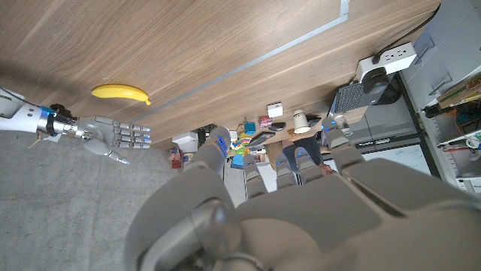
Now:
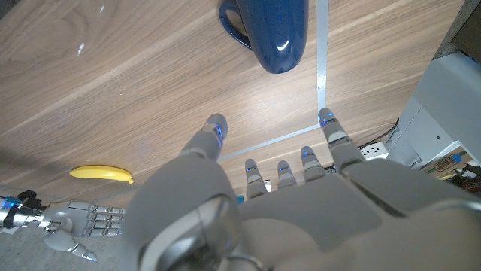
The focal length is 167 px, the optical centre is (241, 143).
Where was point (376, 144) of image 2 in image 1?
[403, 45]
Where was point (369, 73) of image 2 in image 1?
out of view
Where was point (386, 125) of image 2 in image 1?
[422, 15]
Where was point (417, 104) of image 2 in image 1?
out of view
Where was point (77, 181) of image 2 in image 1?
[100, 100]
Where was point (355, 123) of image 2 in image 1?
[384, 15]
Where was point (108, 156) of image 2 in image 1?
[122, 72]
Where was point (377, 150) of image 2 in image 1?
[404, 52]
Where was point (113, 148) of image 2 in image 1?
[125, 62]
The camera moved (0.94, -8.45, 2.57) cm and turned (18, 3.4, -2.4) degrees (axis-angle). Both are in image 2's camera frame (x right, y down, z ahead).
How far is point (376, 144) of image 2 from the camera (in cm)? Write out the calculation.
Same point in image 1: (403, 45)
Lens distortion: small, but non-square pixels can throw off triangulation
Depth ~ 59.1 cm
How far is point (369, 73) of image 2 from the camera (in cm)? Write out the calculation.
Same point in image 1: out of view, so can't triangulate
Depth ~ 36.3 cm
